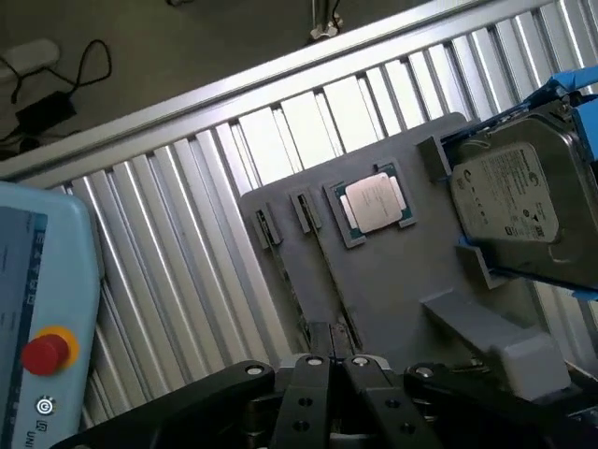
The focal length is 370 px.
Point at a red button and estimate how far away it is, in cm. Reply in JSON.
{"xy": [44, 353], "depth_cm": 27.8}
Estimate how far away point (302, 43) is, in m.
1.144
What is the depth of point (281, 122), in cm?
32.7
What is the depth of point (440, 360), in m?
0.320
